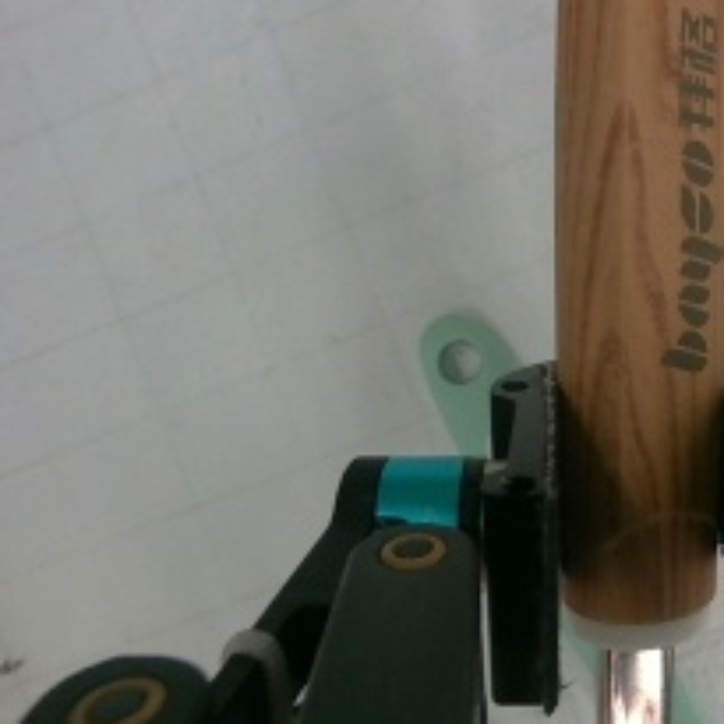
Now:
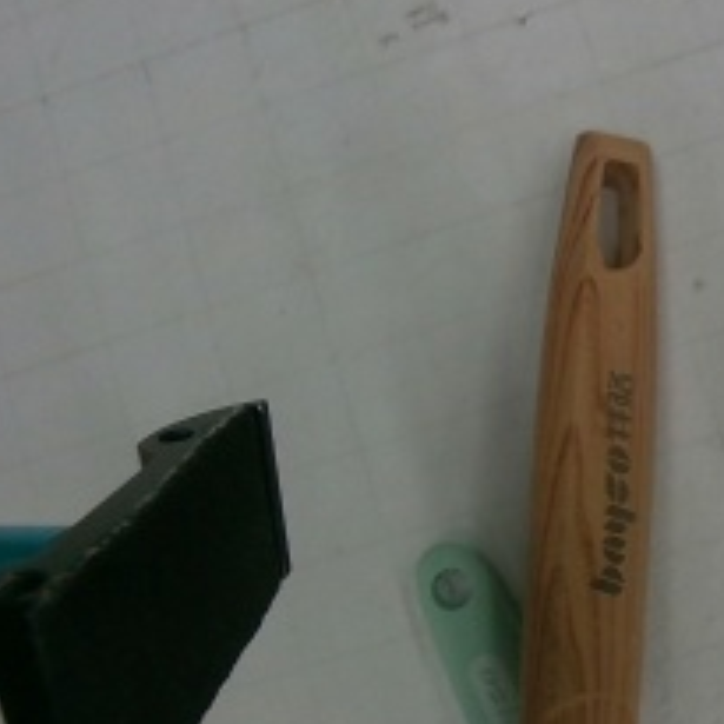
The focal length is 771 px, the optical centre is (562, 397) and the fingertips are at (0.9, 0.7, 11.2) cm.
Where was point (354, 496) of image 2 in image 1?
[344, 277]
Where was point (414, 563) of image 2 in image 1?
[417, 342]
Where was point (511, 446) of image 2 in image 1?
[516, 209]
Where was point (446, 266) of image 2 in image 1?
[427, 10]
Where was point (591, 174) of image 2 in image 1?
out of view
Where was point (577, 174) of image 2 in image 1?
out of view
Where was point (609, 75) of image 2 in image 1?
out of view
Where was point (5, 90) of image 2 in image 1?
out of view
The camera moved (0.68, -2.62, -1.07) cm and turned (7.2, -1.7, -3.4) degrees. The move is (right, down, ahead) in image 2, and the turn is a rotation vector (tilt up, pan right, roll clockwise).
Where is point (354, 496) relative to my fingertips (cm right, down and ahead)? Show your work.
Match in image 1: (344, 277)
Lens distortion: small
Corrected for the turn = (344, 277) rotated by (-7.2, 1.7, 3.4) degrees = (376, 364)
Disparity in y = 364 - 496 = -132 px
Pixels from centre = 364 - 397 = -33 px
Depth = (focal length * move down - pixels from centre * move ahead) / disparity = (771 * (-2.62) - (-33) * (-1.07)) / (-132) = (-2020.02 - 35.31) / (-132) = -2055.33 / (-132) = 15.6 cm
Right of the camera = (x - centre x) * depth / focal length = (354 - 562) * 15.6 / 771 = -4.2 cm
Down from the camera = (y - centre y) * depth / focal length = (496 - 397) * 15.6 / 771 = 2.0 cm
Offset = (right, down, depth) - fingertips = (-4.2, 2.0, 15.6) - (0.9, 0.7, 11.2) = (-5.1, 1.3, 4.4) cm
Between the fingers? no
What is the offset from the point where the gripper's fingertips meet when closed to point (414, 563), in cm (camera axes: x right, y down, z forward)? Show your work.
Match in image 1: (417, 342)
Lens distortion: small
Corrected for the turn = (417, 342) rotated by (-7.2, 1.7, 3.4) degrees = (441, 431)
Disparity in y = 431 - 563 = -132 px
Pixels from centre = 431 - 397 = 34 px
Depth = (focal length * move down - pixels from centre * move ahead) / disparity = (771 * (-2.62) - 34 * (-1.07)) / (-132) = (-2020.02 - (-36.38)) / (-132) = -1983.64 / (-132) = 15.0 cm
Right of the camera = (x - centre x) * depth / focal length = (414 - 562) * 15.0 / 771 = -2.9 cm
Down from the camera = (y - centre y) * depth / focal length = (563 - 397) * 15.0 / 771 = 3.2 cm
Offset = (right, down, depth) - fingertips = (-2.9, 3.2, 15.0) - (0.9, 0.7, 11.2) = (-3.8, 2.5, 3.8) cm
Between the fingers? no
